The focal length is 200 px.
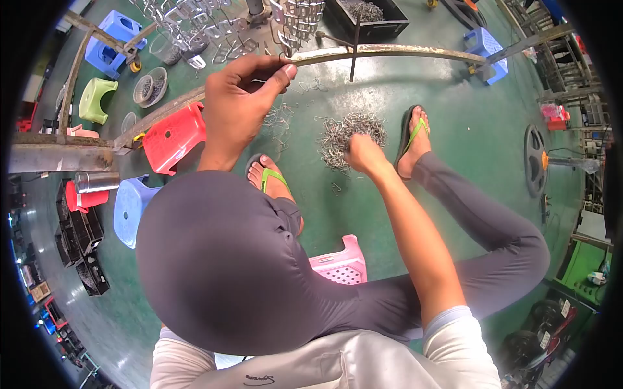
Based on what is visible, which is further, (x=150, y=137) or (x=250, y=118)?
(x=150, y=137)

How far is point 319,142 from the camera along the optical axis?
0.606 metres

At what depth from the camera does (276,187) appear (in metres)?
0.550

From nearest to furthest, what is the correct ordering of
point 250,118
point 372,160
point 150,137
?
point 250,118 → point 372,160 → point 150,137

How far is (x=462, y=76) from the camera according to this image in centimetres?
61.2

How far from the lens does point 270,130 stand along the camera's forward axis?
1.927ft

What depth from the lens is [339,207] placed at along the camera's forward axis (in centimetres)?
63.6

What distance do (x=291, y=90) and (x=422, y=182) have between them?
0.495m

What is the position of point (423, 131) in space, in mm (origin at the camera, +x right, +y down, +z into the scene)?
(351, -197, 551)

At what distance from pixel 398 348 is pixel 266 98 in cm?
35.3

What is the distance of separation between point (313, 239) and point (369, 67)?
2.058 feet

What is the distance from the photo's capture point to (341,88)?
591 mm

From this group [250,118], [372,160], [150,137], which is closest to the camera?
[250,118]

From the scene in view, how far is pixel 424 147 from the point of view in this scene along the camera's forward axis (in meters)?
0.536

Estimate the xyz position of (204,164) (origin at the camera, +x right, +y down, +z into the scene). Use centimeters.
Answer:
(-12.7, -3.3, 20.4)

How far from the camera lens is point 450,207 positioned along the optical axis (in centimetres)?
43.0

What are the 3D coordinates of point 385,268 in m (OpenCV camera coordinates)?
(0.274, 0.291, 0.696)

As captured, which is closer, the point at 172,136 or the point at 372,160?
the point at 372,160

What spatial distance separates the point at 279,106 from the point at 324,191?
0.306 metres

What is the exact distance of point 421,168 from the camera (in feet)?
1.723

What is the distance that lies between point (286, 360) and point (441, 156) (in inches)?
30.51

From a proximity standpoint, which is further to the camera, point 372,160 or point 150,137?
point 150,137

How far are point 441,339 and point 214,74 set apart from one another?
1.333 ft
